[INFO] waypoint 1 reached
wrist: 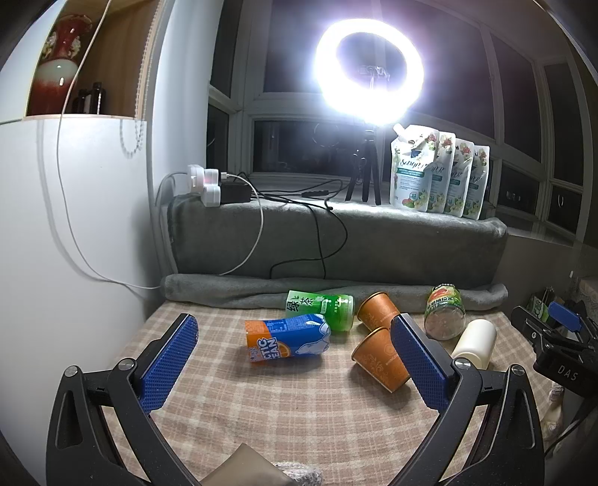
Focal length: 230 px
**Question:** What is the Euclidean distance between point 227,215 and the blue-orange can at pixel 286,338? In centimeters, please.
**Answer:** roughly 26 cm

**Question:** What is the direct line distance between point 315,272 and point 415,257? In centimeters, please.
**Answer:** roughly 22 cm

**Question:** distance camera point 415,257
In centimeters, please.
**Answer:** roughly 44 cm

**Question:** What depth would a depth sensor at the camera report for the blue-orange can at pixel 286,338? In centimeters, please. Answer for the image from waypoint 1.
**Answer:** roughly 30 cm

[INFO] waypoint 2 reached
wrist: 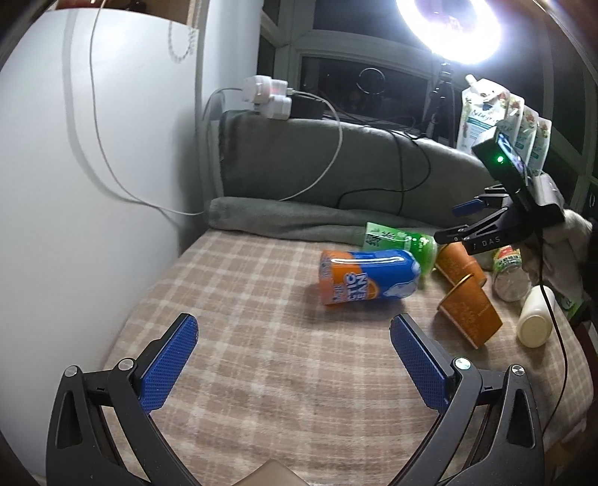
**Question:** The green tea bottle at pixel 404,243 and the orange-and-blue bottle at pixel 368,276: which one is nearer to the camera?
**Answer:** the orange-and-blue bottle

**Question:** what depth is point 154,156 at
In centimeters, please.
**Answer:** roughly 28 cm

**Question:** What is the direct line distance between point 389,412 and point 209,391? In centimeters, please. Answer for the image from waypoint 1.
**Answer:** roughly 24 cm

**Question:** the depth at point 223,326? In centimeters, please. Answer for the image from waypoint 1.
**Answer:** roughly 39 cm

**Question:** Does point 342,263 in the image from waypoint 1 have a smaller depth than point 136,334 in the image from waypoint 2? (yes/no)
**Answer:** no

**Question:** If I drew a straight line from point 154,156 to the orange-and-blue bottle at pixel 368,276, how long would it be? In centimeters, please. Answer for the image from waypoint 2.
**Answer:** roughly 34 cm

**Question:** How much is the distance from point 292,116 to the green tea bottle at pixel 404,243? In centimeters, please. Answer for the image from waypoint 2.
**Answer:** roughly 27 cm

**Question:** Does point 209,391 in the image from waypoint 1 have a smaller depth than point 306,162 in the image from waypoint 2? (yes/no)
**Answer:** yes

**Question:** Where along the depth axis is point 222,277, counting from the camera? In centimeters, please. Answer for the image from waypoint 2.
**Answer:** roughly 30 cm

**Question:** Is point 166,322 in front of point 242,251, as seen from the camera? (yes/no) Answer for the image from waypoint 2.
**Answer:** yes

